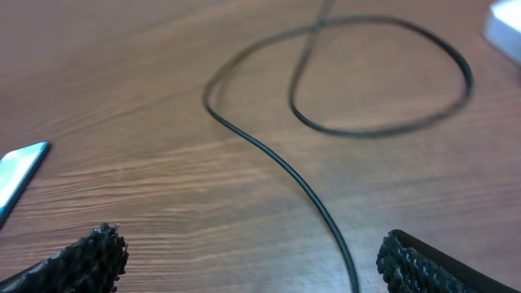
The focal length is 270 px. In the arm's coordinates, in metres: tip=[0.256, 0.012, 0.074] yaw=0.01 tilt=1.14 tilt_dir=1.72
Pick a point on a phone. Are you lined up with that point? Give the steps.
Phone: at (20, 162)
Going straight down, the gripper lands at: (299, 291)
Offset right in the picture ≈ -0.358 m
Offset up in the picture ≈ 0.167 m
Picture right, in the arm's axes = (cos(yaw), sin(yaw)) = (cos(0.01), sin(0.01)) = (1.000, 0.010)
Picture up, in the arm's axes = (-sin(yaw), cos(yaw)) = (-0.010, 1.000)
Move = offset right × picture right + offset up × picture up = -0.358 × (1.000, 0.010) + 0.167 × (-0.010, 1.000) = (-0.360, 0.163) m
Target = tip + move = (0.256, 0.012) + (-0.360, 0.163) = (-0.104, 0.175) m
Length of the move = √((-0.360)² + 0.163²) = 0.395 m
Lined up (within 0.02 m)? 0.395 ≥ 0.02, so no
